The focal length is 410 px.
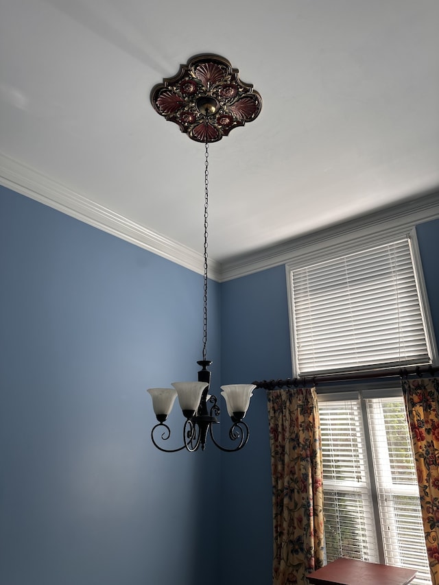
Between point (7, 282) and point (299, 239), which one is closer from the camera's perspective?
point (7, 282)

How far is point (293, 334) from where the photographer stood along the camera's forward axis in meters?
3.23

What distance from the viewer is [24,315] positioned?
2.30 m

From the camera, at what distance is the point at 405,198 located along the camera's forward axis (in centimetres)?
279

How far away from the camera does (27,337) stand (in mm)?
2289

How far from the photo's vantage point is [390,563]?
7.98 ft

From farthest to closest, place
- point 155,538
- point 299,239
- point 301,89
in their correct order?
1. point 299,239
2. point 155,538
3. point 301,89

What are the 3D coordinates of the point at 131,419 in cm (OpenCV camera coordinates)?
(-59, 85, 274)

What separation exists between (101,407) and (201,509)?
1.23 m

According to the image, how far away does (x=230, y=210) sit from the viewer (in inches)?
116

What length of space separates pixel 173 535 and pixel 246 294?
1.95 metres

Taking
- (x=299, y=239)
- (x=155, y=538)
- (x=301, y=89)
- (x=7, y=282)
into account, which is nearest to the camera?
(x=301, y=89)

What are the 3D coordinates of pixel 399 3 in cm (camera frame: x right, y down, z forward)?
(68, -109, 154)

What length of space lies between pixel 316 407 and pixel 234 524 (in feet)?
3.83

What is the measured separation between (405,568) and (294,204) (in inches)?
90.0

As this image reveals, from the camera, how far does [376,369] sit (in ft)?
8.94

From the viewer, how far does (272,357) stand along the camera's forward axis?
3316 mm

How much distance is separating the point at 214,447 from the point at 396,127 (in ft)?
8.68

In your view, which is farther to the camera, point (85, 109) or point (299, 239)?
point (299, 239)

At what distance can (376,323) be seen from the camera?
282cm

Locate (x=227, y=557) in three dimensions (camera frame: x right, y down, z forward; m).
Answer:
(0.06, 2.02, 3.12)

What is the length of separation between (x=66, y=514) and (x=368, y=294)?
2.35 m

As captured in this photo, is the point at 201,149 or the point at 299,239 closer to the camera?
the point at 201,149
